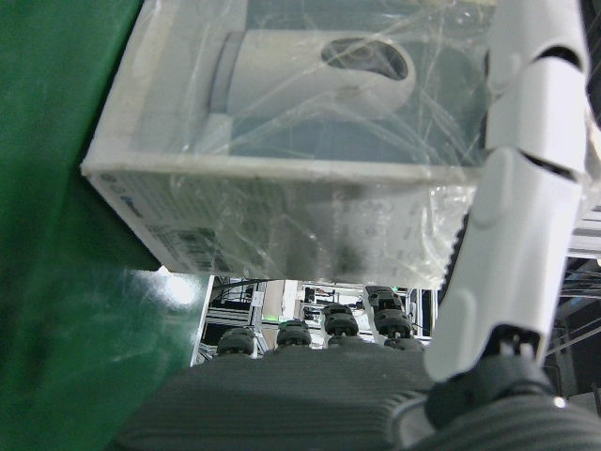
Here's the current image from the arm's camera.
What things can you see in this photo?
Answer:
A plastic-wrapped box, a white rounded device, robot fingers, a green surface and background equipment.
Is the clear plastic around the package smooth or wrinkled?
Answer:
The clear plastic is wrinkled, with creases catching the light.
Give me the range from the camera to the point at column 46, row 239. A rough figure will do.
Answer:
Roughly 11 cm from the viewpoint.
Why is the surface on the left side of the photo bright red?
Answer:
The surface on the left is actually green, not red.
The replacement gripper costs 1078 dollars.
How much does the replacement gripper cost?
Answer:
The replacement gripper costs 1078 dollars.
